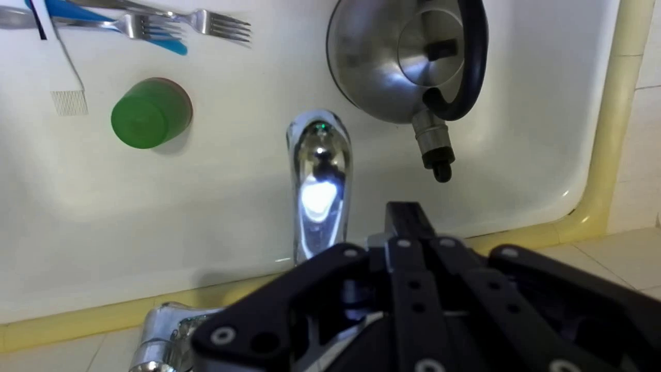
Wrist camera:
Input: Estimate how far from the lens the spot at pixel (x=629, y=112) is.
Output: 41.1 cm
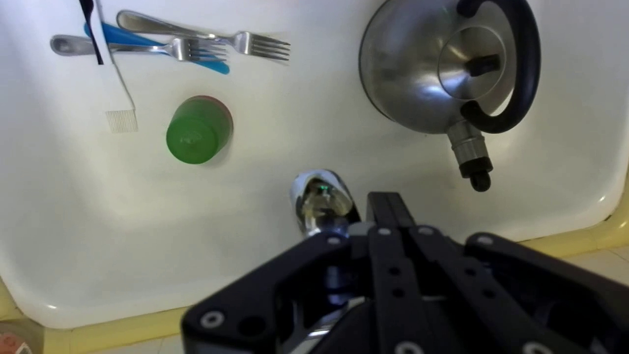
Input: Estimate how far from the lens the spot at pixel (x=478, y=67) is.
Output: 36.7 cm
